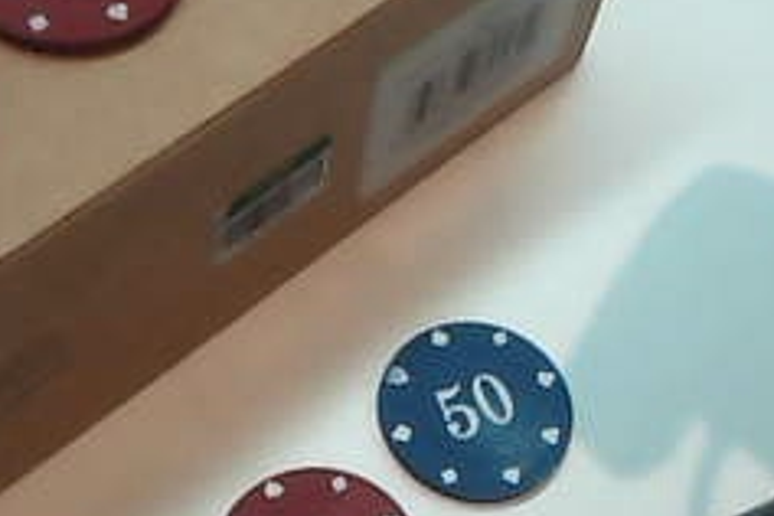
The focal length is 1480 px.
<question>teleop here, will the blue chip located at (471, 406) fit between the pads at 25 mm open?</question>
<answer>No</answer>
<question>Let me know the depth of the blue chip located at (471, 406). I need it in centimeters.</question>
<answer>Approx. 28.8 cm</answer>
